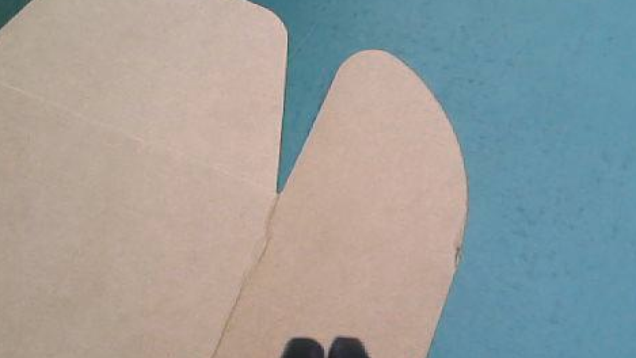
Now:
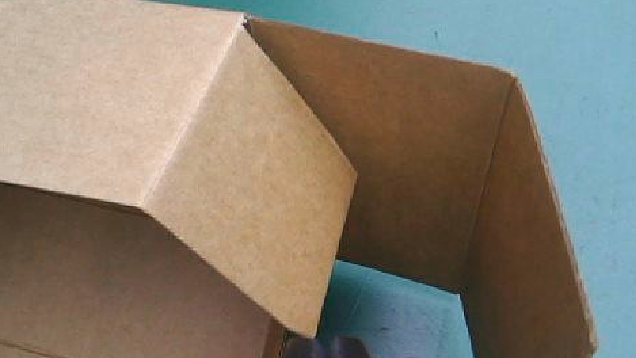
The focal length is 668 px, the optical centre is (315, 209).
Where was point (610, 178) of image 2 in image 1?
[625, 134]
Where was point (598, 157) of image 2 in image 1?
[615, 109]
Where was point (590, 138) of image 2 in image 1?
[609, 86]
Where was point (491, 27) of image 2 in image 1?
out of view
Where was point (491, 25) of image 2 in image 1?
out of view
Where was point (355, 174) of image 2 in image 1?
moved
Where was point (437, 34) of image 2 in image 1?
out of view
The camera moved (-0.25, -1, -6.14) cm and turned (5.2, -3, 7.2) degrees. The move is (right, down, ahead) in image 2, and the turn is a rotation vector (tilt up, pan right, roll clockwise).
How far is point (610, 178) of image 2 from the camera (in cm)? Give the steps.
Same point in image 1: (625, 134)
Lens distortion: small
With the camera's turn undone = (625, 134) rotated by (-5.2, 3, -7.2) degrees = (657, 153)
Disparity in x = 657 - 610 = 47 px
Pixels from centre = 657 - 315 = 342 px
Depth = (focal length · move right - pixels from centre · move ahead) / disparity = (668 · (-0.25) - 342 · (-6.14)) / 47 = (-167 - (-2099.88)) / 47 = 1932.88 / 47 = 41.1 cm
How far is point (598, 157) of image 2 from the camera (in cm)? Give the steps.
Same point in image 1: (615, 109)
Lens distortion: small
With the camera's turn undone = (615, 109) rotated by (-5.2, 3, -7.2) degrees = (643, 129)
Disparity in x = 643 - 598 = 45 px
Pixels from centre = 643 - 315 = 328 px
Depth = (focal length · move right - pixels from centre · move ahead) / disparity = (668 · (-0.25) - 328 · (-6.14)) / 45 = (-167 - (-2013.92)) / 45 = 1846.92 / 45 = 41.0 cm
